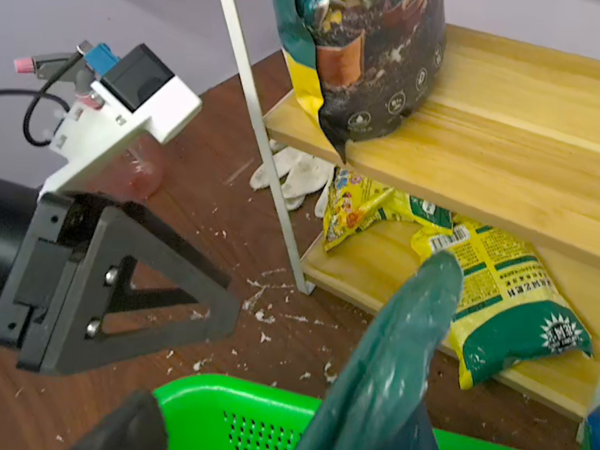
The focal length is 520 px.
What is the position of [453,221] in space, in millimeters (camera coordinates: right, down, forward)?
(152, -4, 494)

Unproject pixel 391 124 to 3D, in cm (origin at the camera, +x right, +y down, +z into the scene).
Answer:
(6.8, -6.9, 36.4)

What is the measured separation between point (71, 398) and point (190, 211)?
8.22 inches

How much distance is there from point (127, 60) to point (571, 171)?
0.281 meters

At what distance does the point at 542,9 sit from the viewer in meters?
0.601

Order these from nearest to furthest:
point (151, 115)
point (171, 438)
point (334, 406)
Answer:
point (334, 406) < point (151, 115) < point (171, 438)

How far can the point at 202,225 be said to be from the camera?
2.080 ft

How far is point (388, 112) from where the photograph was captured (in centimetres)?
34.9

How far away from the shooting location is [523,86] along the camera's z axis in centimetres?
38.9

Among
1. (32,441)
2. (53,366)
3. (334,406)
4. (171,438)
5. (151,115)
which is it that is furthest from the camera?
(32,441)

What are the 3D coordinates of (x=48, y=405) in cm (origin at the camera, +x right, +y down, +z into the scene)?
(-21.4, 14.0, 53.3)

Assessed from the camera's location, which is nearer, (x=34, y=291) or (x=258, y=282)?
(x=34, y=291)

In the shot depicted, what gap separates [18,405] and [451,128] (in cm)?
44.4

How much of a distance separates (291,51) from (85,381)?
0.367 m

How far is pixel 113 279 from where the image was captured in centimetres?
24.3

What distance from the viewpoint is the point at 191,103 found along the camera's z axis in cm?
28.1

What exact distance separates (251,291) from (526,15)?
47.5 centimetres

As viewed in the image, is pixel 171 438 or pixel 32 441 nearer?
pixel 171 438

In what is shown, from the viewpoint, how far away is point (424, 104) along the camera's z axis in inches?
15.51

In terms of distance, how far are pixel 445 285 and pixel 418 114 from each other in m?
0.262

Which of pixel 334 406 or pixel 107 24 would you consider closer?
pixel 334 406

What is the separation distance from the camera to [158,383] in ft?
1.727

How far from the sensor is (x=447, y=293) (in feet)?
0.488
